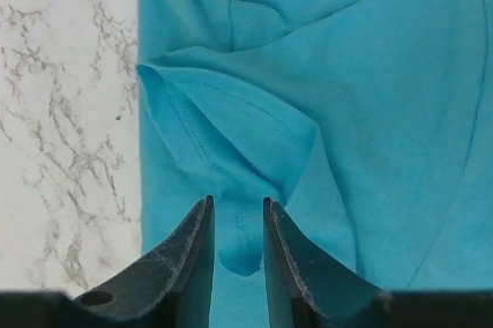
Forward distance along the gripper's pointing direction, fingertips to the turquoise cloth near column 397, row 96, in centimeters? Say it as you would aloud. -> nine centimetres
Does reaching the turquoise cloth mean moving the hand left or right? -> right
